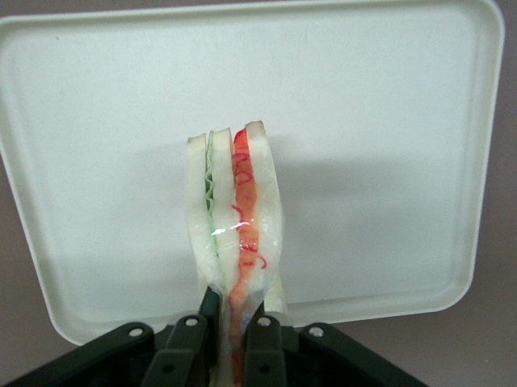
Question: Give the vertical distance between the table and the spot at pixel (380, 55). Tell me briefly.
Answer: Relative to the table, the height of the spot at pixel (380, 55) is 0.0 centimetres.

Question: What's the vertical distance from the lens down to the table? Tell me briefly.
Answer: The camera is 25.3 centimetres above the table.

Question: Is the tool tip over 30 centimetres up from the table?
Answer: No.

